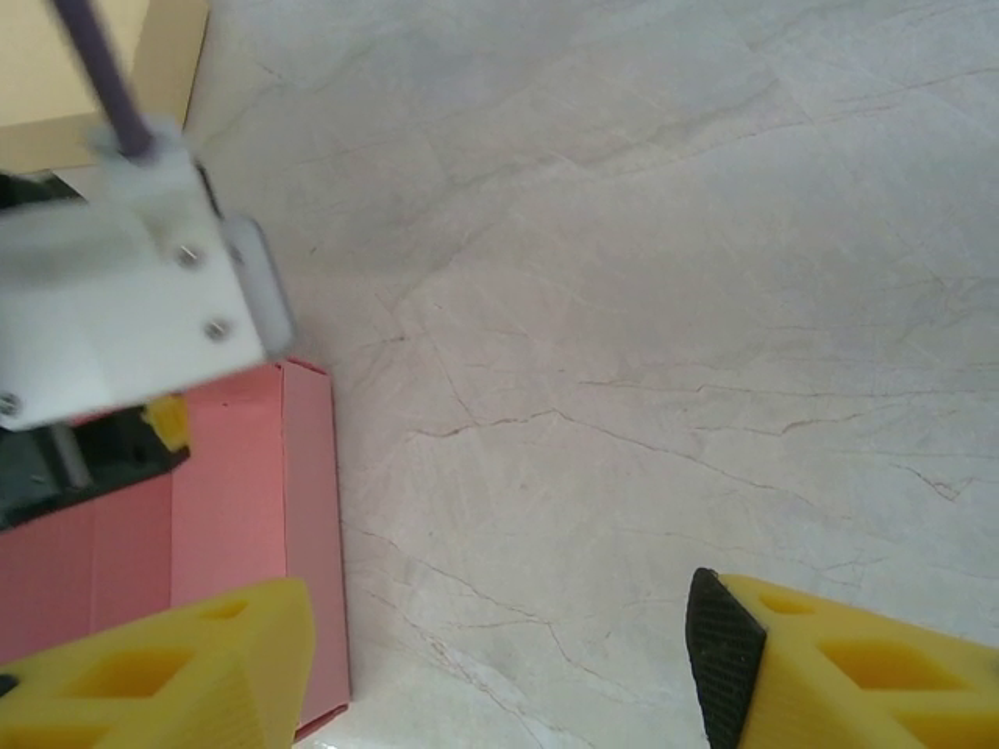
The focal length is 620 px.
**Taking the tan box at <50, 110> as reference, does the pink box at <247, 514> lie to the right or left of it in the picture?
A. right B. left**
A. right

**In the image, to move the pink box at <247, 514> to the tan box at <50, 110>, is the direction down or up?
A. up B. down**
A. up

